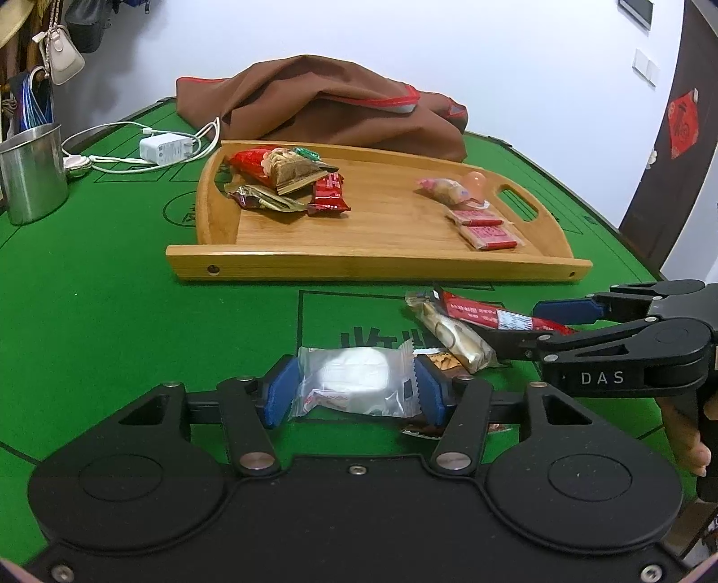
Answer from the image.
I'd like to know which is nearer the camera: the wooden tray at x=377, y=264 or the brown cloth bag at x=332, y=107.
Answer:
The wooden tray is in front.
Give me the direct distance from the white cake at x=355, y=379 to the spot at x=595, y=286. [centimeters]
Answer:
Straight line: 32.3 cm.
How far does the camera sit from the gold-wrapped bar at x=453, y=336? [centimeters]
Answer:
Close to 18.9 cm.
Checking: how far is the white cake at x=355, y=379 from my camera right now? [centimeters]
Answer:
14.7 cm.
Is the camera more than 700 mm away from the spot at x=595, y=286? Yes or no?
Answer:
no
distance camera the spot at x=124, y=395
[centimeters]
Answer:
It's about 13.5 cm away.
